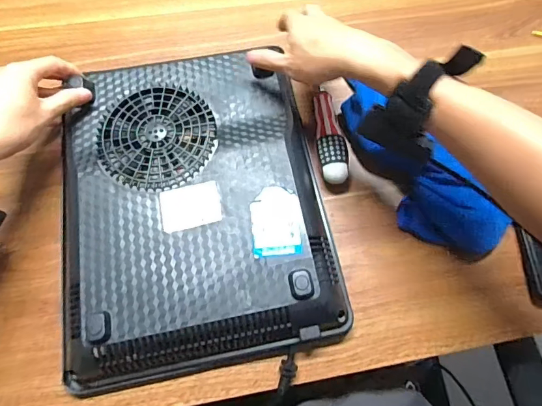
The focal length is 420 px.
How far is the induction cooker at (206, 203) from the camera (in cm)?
42.9
